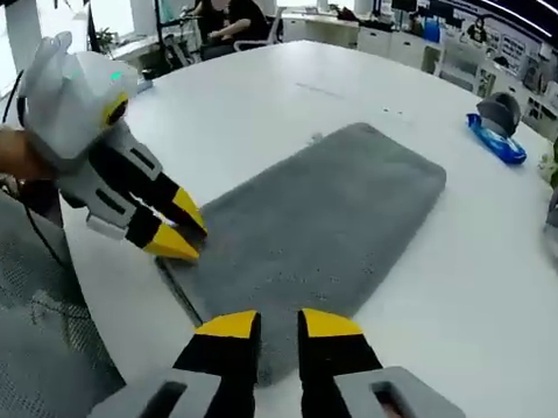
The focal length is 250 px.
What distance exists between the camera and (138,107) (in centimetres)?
50.2

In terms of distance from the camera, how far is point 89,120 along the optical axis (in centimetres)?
10.2

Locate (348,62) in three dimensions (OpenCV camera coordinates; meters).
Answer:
(0.252, -0.517, 0.737)

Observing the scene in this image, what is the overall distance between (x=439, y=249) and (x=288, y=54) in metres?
0.865

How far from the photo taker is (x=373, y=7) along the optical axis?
445.5 centimetres

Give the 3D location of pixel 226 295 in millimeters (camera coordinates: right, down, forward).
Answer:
(-43, 71, 191)

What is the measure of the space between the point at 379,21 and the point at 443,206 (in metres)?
2.953

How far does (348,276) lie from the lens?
0.206 meters

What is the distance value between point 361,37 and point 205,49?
1711 millimetres

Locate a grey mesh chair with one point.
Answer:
(2, 314)

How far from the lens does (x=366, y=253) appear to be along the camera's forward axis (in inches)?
8.75

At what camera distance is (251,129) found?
0.388 m

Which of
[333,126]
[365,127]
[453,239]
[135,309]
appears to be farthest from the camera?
[333,126]

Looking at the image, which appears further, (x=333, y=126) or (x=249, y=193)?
(x=333, y=126)

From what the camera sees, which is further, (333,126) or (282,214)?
(333,126)

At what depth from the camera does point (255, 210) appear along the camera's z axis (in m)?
0.256

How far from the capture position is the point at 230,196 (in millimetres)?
266

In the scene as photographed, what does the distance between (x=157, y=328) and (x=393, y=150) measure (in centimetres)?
35.6
